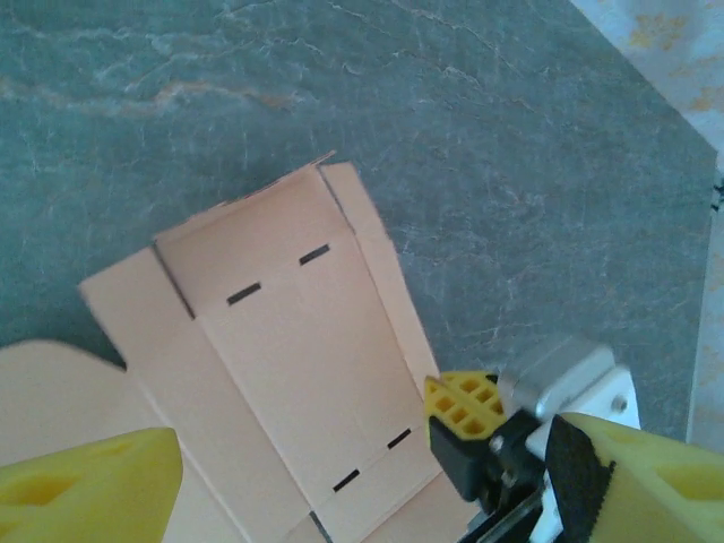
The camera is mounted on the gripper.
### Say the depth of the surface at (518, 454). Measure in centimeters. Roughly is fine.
About 16 centimeters from the camera.

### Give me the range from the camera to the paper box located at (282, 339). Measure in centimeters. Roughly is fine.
26 centimeters from the camera.

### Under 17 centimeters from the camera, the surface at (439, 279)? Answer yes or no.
no

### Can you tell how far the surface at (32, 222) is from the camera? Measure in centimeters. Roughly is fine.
It's 21 centimeters away.

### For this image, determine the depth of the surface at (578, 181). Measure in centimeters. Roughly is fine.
Maybe 44 centimeters.

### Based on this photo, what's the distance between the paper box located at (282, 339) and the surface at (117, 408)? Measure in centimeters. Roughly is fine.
Around 9 centimeters, point to point.

